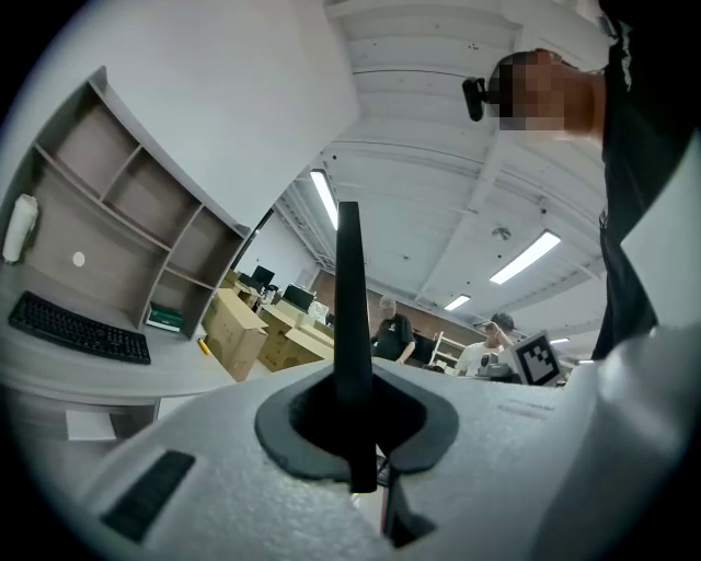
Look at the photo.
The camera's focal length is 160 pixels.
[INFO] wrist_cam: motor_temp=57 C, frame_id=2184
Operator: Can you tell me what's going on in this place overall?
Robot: This looks like an indoor office or workshop with a white ceiling and long bright lights, seen through a wide, curved lens. A desk with empty shelves and a keyboard is on the left, with cardboard boxes and monitors beyond it. A few people are around, including one close by on the right whose face is blurred out.
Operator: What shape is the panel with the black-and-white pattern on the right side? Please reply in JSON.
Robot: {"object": "panel with black-and-white pattern", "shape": "square"}
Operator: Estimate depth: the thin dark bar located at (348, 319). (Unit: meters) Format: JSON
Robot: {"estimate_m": 0.08}
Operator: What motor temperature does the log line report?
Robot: 57 C
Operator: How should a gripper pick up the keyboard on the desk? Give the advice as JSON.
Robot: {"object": "black keyboard", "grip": "hold it by its long edges near the middle", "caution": "avoid pressing the keys and keep it level while lifting"}
